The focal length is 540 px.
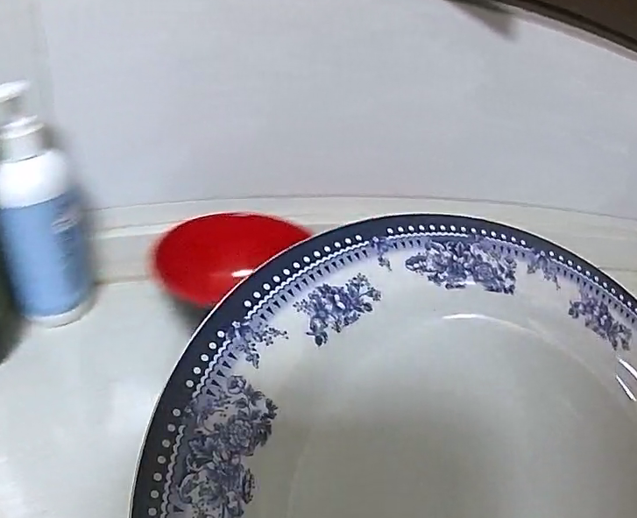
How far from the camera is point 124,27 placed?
1.113 feet

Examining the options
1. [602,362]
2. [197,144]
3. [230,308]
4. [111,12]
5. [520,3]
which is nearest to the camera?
[230,308]

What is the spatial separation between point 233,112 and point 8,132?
0.17m

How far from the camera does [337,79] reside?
1.333 ft

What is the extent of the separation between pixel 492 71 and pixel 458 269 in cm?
32.3

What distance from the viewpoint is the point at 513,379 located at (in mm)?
166

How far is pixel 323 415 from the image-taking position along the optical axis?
14.1 cm

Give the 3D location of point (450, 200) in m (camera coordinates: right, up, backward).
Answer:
(0.124, 0.059, -0.494)

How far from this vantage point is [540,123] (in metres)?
0.47

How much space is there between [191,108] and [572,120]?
13.98 inches

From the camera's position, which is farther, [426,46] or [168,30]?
[426,46]

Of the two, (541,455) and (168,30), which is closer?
(541,455)

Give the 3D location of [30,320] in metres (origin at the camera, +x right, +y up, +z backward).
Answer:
(-0.216, -0.039, -0.364)

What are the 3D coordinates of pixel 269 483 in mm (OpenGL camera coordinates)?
(-11, -54, -122)

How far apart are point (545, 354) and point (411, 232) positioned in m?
0.06

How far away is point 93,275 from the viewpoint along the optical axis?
0.41 m

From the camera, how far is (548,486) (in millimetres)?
145

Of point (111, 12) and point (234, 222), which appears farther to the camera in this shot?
point (234, 222)

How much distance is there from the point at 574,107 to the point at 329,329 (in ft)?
1.45

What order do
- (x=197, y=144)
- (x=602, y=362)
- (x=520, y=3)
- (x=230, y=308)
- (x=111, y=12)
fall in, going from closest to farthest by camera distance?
(x=230, y=308) → (x=602, y=362) → (x=111, y=12) → (x=197, y=144) → (x=520, y=3)

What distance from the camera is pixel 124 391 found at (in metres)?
0.32

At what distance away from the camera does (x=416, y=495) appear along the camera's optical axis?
135 mm

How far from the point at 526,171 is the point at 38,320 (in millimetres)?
453
